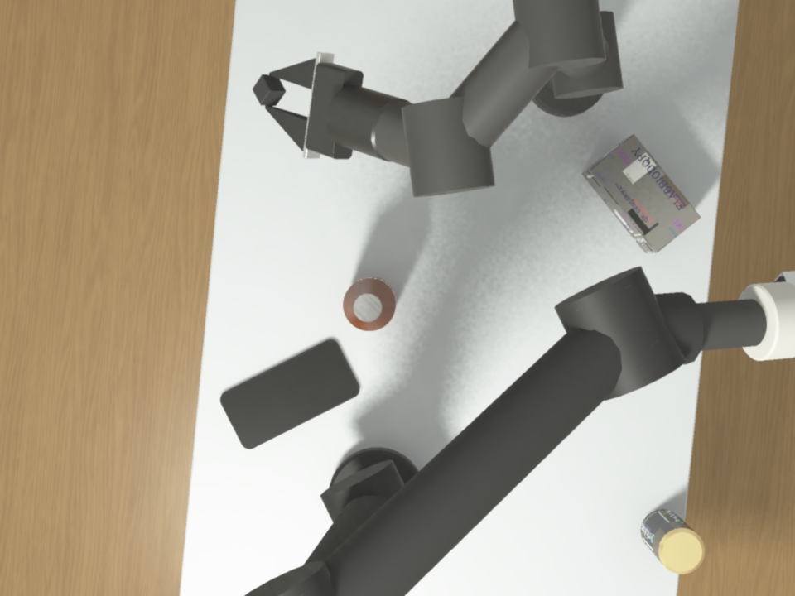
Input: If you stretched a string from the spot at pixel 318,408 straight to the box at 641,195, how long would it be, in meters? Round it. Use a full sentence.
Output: The distance from the spot at pixel 318,408 to the box at 641,195 is 0.5 metres.
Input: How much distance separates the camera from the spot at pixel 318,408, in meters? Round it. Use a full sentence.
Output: The distance from the camera to the spot at pixel 318,408 is 1.8 metres.
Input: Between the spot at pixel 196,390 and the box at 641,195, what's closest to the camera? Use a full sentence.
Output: Of the spot at pixel 196,390 and the box at 641,195, the lower depth value goes to the box at 641,195.
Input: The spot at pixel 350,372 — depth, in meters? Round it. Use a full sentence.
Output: The spot at pixel 350,372 lies at roughly 1.8 metres from the camera.
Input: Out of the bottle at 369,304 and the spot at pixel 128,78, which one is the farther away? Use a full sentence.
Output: Between the bottle at 369,304 and the spot at pixel 128,78, the one lying at greater depth is the spot at pixel 128,78.
